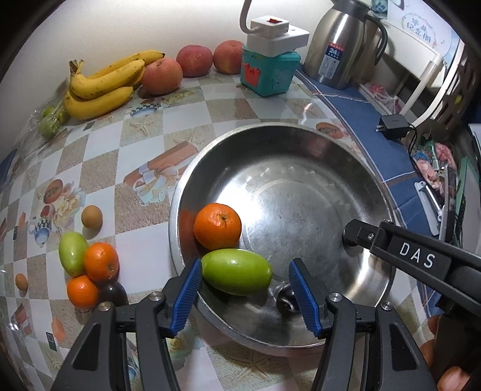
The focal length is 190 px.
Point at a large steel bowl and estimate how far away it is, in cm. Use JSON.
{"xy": [294, 188], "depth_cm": 20.3}
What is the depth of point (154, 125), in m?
0.22
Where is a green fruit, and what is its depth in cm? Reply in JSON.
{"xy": [236, 272], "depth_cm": 12.9}
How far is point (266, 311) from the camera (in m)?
0.15
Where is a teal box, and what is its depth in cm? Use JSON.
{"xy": [269, 76], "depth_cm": 23.4}
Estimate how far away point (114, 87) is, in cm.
20.6
